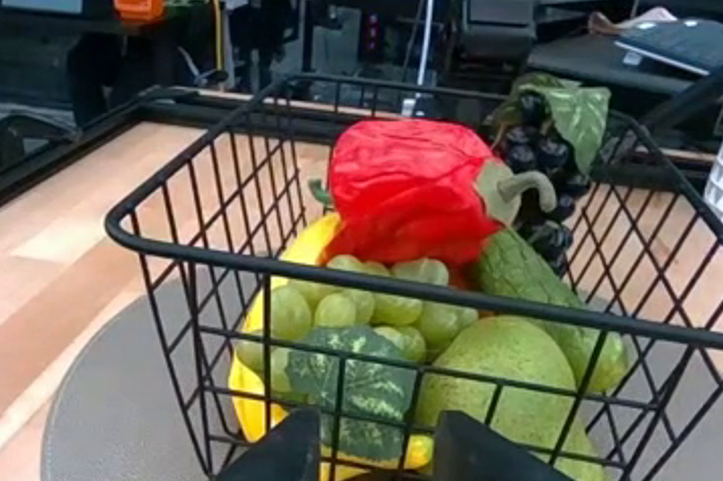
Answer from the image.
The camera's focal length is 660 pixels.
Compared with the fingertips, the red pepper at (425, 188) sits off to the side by 37 millimeters right.
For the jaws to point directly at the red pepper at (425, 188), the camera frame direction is up.
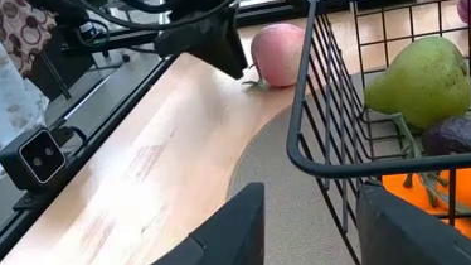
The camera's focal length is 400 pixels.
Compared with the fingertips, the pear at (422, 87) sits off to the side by 106 millimeters right.
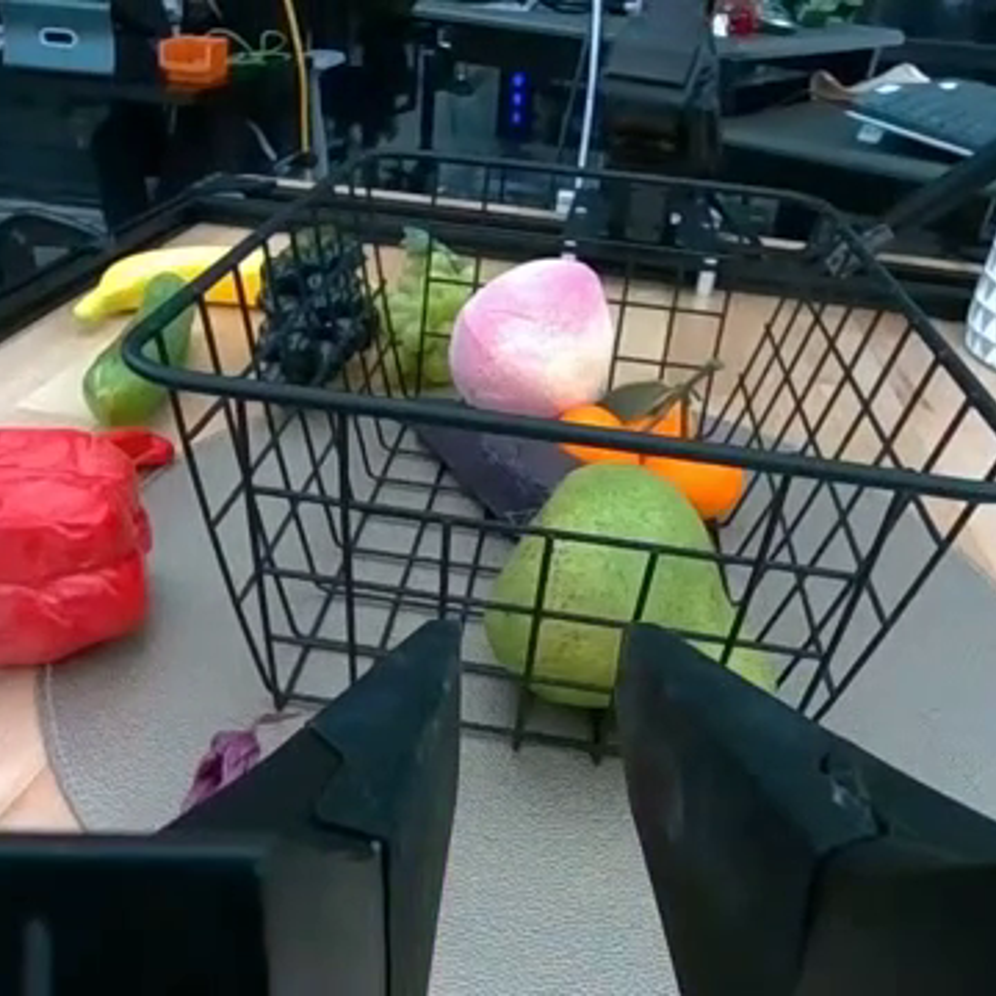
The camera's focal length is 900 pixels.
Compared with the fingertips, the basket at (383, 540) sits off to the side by 47 millimeters left.
